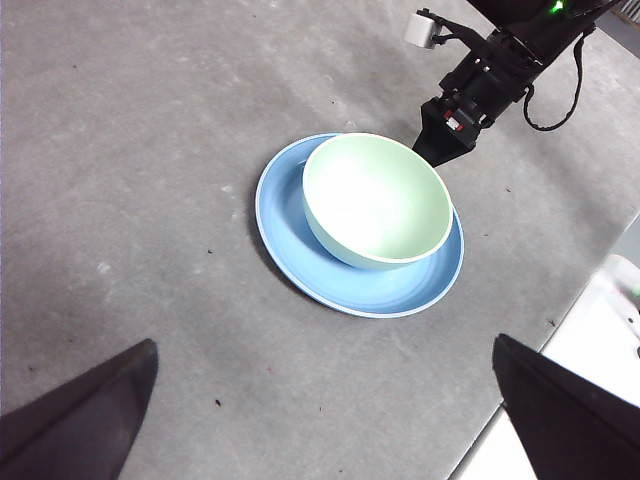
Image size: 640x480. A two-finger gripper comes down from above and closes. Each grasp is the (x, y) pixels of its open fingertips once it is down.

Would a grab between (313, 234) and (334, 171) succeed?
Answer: No

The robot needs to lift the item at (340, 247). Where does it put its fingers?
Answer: [[296, 165], [360, 204]]

